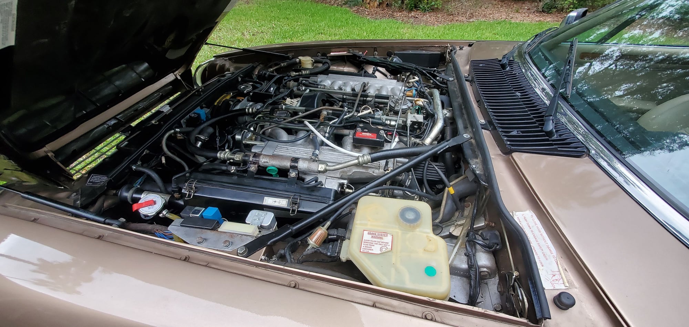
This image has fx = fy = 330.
lens-to-coolant hose near column 399, row 152 distance: 1176 mm
lens-to-metal coolant pipe near column 438, row 118 distance: 1368 mm
lens-to-point at column 685, row 275 distance: 739 mm
lens-to-rubber weatherstrip seal near column 491, row 183 distance: 963 mm
lens-to-point at column 71, row 152 distance: 1293 mm
lens-to-point at column 684, row 35 distance: 1190 mm
viewer distance to the point at column 628, row 36: 1362 mm
